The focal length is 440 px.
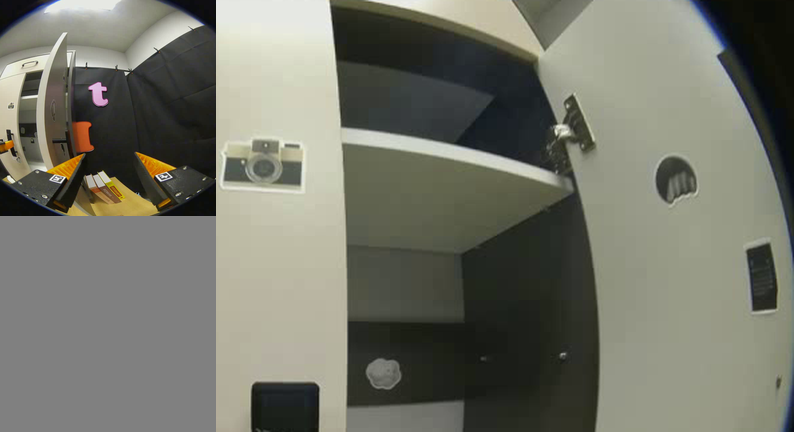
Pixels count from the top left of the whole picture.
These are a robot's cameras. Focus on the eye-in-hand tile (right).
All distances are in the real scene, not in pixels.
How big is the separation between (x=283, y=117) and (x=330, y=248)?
0.354ft

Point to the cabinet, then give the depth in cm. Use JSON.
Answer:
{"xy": [457, 271], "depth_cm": 55.7}

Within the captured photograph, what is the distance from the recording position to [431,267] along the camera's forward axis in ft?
1.772

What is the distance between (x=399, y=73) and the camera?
461 mm

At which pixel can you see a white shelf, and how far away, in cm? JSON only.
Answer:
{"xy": [443, 185], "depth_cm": 37.8}

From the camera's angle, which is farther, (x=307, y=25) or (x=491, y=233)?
(x=491, y=233)

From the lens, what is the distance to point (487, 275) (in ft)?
1.692

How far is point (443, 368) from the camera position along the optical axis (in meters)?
0.495

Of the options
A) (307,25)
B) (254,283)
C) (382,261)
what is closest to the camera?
(254,283)

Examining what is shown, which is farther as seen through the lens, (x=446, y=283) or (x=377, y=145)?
(x=446, y=283)

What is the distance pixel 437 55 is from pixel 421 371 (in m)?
0.414

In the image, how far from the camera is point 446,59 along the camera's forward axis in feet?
1.470

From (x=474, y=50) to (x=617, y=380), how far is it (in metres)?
0.376

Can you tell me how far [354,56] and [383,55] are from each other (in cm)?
3.1

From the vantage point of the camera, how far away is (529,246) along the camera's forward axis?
46.3 cm

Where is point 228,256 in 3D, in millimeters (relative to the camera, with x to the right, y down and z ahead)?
(-152, 22, 199)

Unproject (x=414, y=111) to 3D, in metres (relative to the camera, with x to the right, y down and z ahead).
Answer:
(-0.102, -0.152, 0.532)

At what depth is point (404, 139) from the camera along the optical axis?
1.044 ft

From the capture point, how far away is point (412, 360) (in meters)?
0.478
